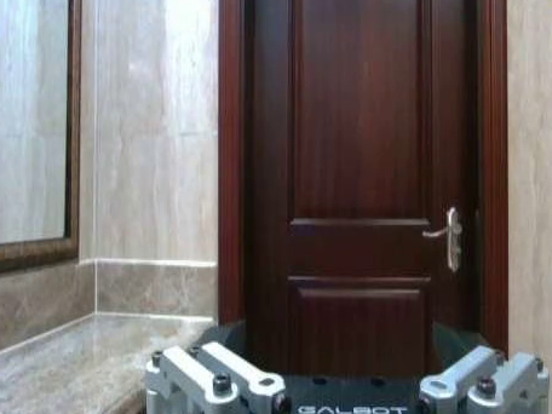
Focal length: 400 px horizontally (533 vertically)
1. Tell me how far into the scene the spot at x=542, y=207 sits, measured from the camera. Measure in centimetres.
Depth: 102.7 centimeters.
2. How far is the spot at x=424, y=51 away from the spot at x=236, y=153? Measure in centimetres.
Estimated: 62.8 centimeters.
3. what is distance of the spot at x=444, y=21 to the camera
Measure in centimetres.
Roughly 117.9 centimeters.
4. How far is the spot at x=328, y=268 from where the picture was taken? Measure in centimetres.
The spot at x=328, y=268 sits about 122.2 centimeters away.
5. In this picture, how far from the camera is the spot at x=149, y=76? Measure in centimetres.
Approximately 125.5 centimeters.
